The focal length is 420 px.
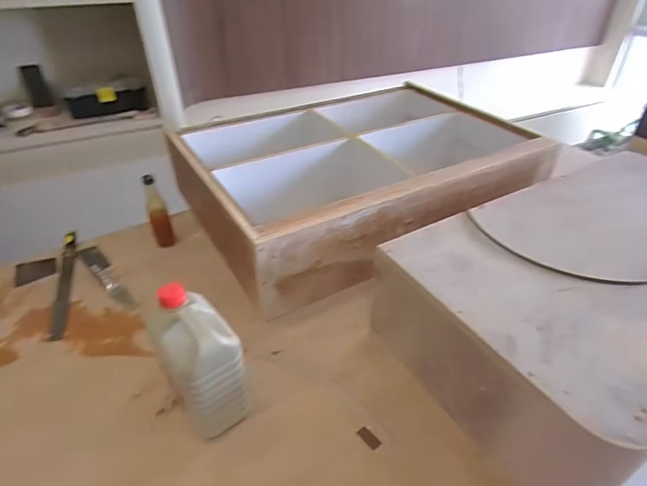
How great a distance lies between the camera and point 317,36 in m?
2.322

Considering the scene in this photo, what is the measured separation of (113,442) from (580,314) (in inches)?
32.05

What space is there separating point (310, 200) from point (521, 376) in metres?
0.995

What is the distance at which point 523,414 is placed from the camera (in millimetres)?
611

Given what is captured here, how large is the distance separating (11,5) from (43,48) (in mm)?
240

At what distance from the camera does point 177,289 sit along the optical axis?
71.5 centimetres

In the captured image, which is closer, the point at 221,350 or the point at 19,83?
the point at 221,350

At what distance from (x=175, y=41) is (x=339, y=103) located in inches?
31.93

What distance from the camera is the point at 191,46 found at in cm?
188.8

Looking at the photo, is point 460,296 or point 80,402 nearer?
point 460,296

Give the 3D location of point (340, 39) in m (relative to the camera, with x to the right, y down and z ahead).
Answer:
(0.097, -1.147, 2.388)

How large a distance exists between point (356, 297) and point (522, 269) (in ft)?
1.259

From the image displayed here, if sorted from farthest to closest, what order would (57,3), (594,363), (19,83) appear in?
(19,83)
(57,3)
(594,363)

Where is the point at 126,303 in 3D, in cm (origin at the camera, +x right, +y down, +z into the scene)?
(-47.9, 14.9, 103.3)

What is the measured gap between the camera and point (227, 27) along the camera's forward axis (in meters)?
2.005

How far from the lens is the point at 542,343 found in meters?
0.606

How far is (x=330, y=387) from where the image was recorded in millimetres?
854

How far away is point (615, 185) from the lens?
0.903 metres

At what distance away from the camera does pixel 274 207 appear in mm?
1473

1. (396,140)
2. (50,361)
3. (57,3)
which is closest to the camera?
(50,361)

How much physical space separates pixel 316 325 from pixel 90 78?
66.33 inches

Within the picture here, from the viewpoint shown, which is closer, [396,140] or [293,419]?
[293,419]

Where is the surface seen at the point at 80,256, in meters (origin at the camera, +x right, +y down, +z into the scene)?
(-0.653, 0.038, 1.146)
